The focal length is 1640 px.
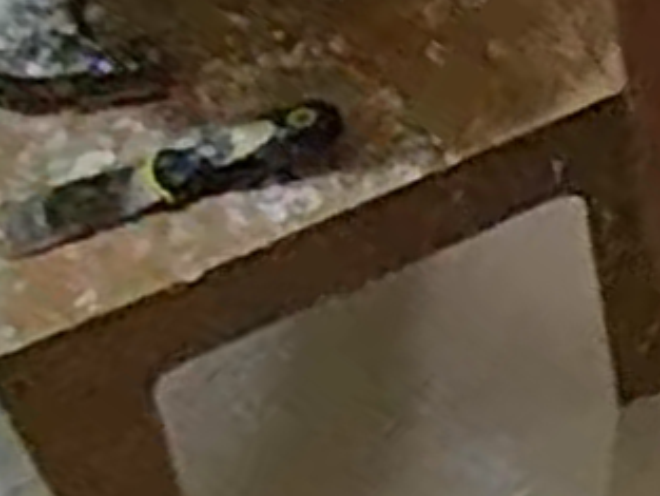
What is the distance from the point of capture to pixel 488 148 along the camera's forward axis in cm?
98.7

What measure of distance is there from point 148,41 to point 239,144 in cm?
7.4

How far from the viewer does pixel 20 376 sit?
0.918m

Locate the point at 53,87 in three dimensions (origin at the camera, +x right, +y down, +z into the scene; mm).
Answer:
(-152, -89, 975)

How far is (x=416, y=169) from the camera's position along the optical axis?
0.971 metres

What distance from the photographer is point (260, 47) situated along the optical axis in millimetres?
1002

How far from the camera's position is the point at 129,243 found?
0.951m

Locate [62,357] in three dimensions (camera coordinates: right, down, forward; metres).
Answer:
(-0.143, 0.060, 0.928)

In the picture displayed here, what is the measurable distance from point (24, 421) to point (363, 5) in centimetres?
31.3

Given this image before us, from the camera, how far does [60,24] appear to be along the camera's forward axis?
995 mm

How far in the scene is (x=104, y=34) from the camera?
99.0cm

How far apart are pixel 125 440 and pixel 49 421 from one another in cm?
6.4

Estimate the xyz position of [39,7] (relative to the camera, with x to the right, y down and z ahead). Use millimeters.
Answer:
(-164, -138, 1008)

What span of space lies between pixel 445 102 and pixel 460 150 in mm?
47

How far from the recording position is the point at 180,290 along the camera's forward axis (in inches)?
37.18

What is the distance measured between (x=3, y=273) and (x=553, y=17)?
0.361 meters

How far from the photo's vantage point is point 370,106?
3.319 feet
